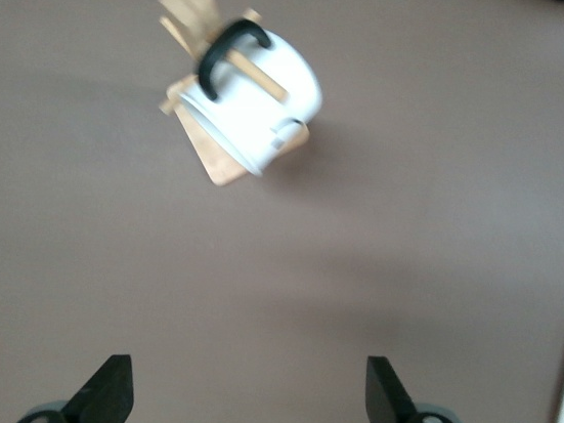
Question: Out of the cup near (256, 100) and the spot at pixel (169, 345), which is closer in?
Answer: the cup near (256, 100)

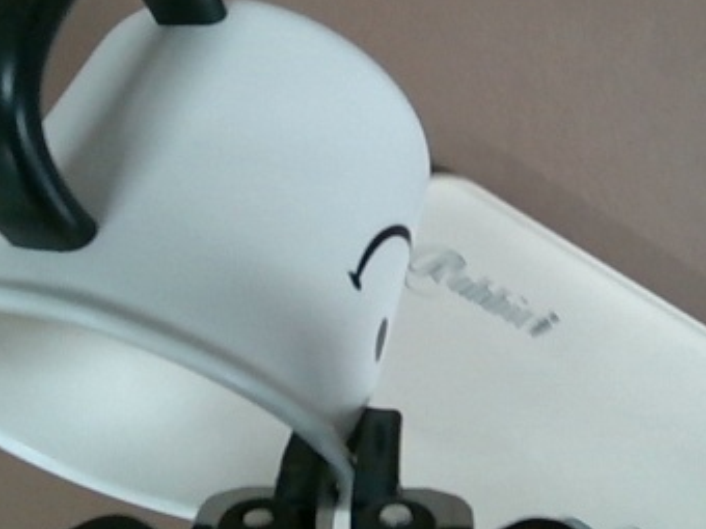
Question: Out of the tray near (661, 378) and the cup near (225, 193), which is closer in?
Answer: the cup

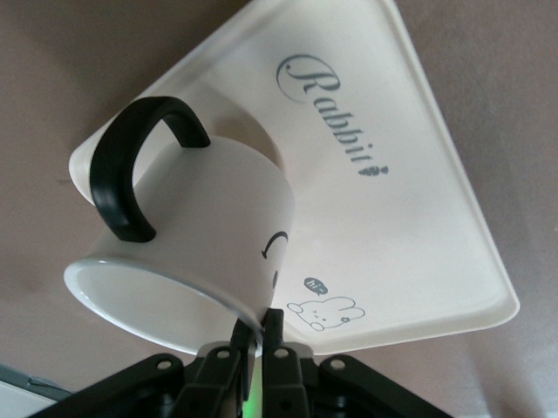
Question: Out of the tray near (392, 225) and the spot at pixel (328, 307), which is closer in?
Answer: the tray near (392, 225)

